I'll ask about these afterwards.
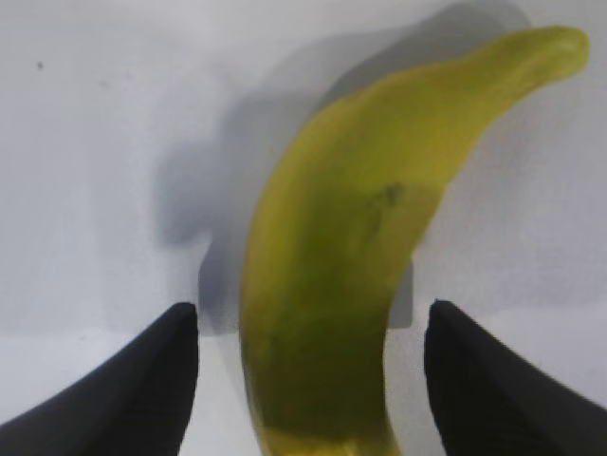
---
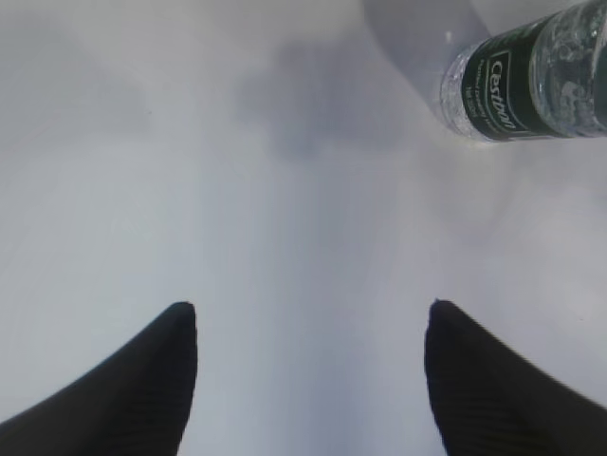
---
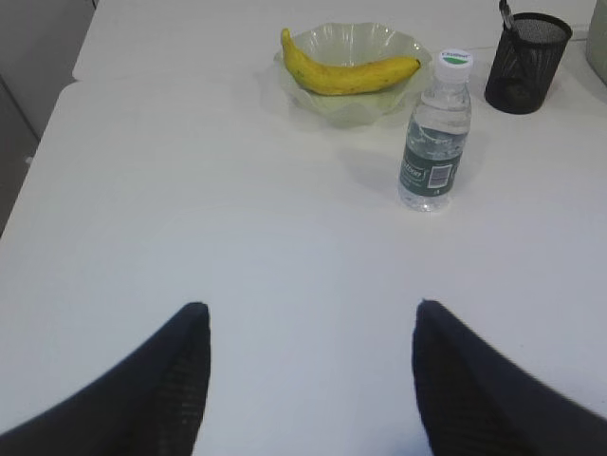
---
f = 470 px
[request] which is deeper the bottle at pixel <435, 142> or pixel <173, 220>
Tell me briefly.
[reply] Comparing the bottle at pixel <435, 142> with pixel <173, 220>, the object at greater depth is pixel <173, 220>.
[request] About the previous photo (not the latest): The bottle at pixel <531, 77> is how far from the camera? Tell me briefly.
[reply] Along the camera's viewing axis, the bottle at pixel <531, 77> is 21.2 centimetres out.
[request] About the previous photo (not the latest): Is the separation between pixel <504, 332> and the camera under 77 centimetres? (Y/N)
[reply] Y
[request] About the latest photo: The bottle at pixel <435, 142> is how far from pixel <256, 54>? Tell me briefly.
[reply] As the crow flies, pixel <256, 54> to the bottle at pixel <435, 142> is 42.0 centimetres.
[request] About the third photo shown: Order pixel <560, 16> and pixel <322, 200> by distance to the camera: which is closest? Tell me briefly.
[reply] From the camera's viewpoint, the closer of pixel <560, 16> and pixel <322, 200> is pixel <322, 200>.
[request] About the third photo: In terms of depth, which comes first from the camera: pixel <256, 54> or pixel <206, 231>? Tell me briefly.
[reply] Between pixel <256, 54> and pixel <206, 231>, the one that comes first in depth is pixel <206, 231>.
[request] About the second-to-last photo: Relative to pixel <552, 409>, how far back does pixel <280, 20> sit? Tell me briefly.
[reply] Compared with pixel <552, 409>, pixel <280, 20> is farther from the lens by 18.7 centimetres.
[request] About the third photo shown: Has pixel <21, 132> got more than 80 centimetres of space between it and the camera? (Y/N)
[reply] Y
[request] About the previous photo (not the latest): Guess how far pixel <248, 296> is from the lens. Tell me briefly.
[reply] Measured from the camera, pixel <248, 296> is 27.1 centimetres away.
